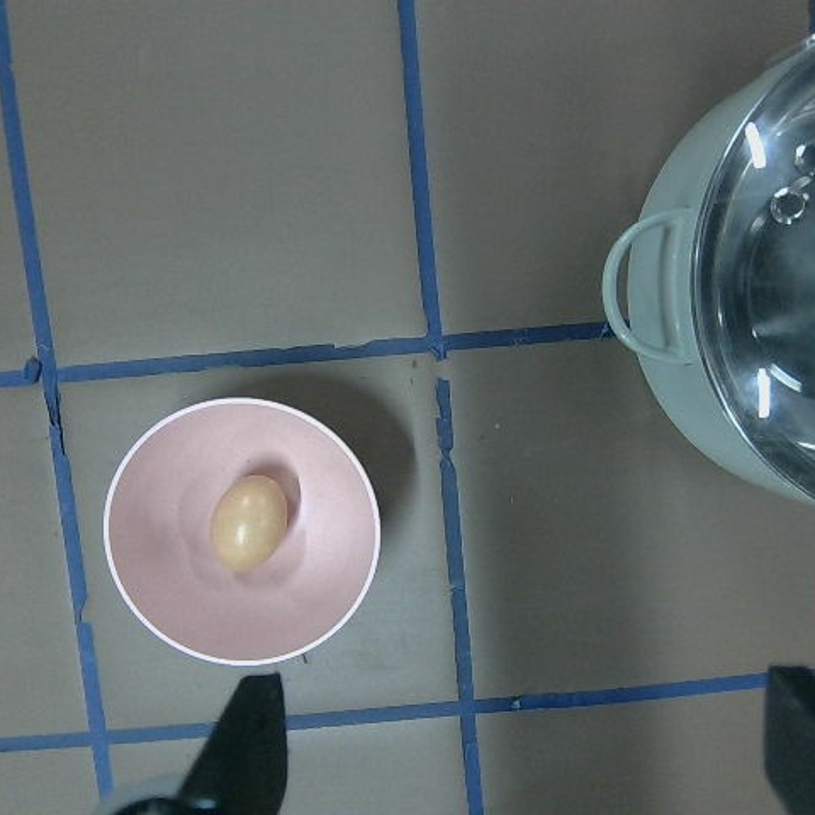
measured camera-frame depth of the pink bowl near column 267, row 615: 19 inches.
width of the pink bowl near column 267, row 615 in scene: 6 inches.
